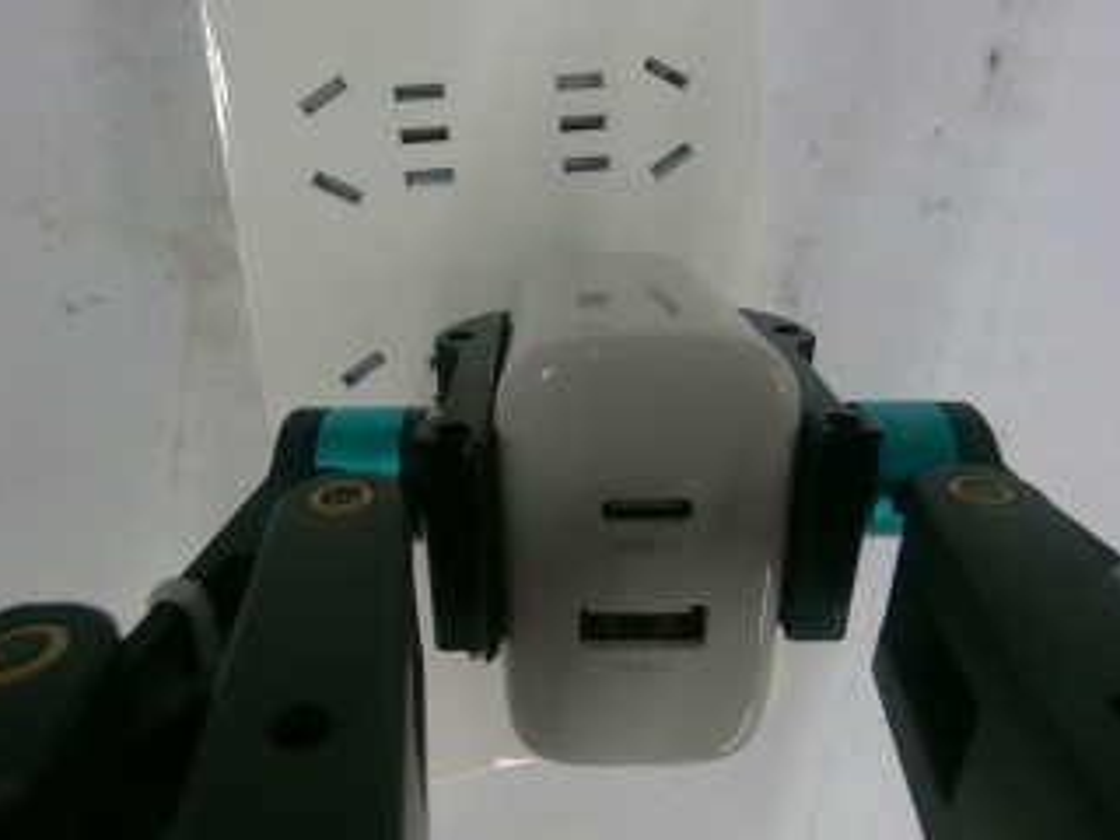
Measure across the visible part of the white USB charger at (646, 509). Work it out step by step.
True span ≈ 3.0 cm
Endpoints: (505, 509), (785, 509)
Apparent span = 785 − 505 = 280 px
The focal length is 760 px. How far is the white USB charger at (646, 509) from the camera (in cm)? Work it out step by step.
Depth = focal length × true span / apparent span = 760 × 3.0 / 280 = 8.1 cm
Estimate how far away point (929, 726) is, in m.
0.070
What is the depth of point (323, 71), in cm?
11.4
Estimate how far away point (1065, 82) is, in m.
0.165
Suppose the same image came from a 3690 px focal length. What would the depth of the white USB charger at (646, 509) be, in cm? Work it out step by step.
Depth = focal length × true span / apparent span = 3690 × 3.0 / 280 = 39.5 cm
